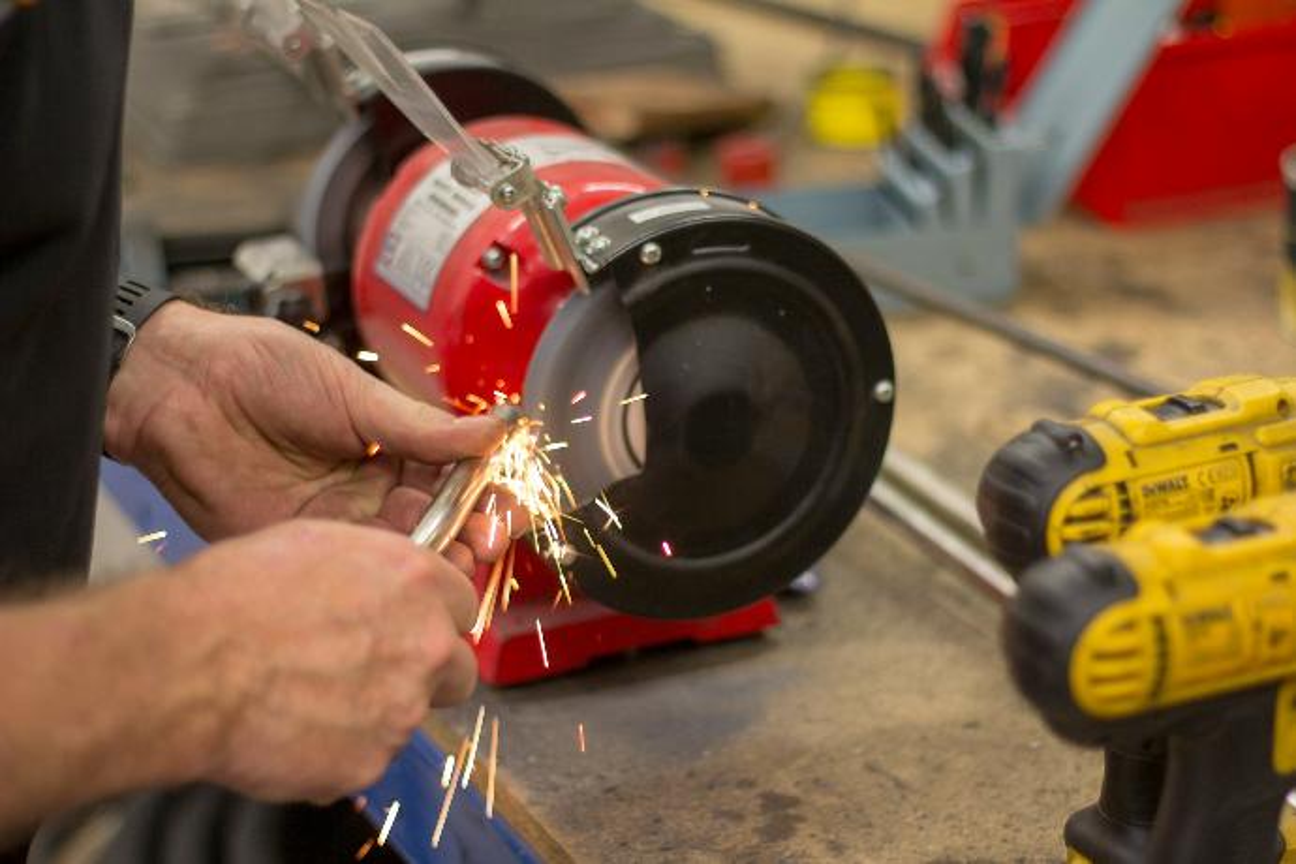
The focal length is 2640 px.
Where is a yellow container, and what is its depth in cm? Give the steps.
Pixel: (853, 108)
Endpoints: (806, 117), (898, 98)
Span in the image = √((898 - 806)² + (117 - 98)²) = 94 px
Real span ≈ 8.0 cm
Depth = focal length · real span / span in the image = 2640 · 8.0 / 94 = 224.7 cm
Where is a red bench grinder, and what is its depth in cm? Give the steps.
Pixel: (581, 361)
Endpoints: (361, 108), (812, 558)
Span in the image = √((812 - 361)² + (558 - 108)²) = 637 px
Real span ≈ 29.1 cm
Depth = focal length · real span / span in the image = 2640 · 29.1 / 637 = 120.6 cm
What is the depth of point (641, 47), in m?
2.464
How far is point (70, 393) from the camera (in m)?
1.029
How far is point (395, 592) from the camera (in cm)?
96.5
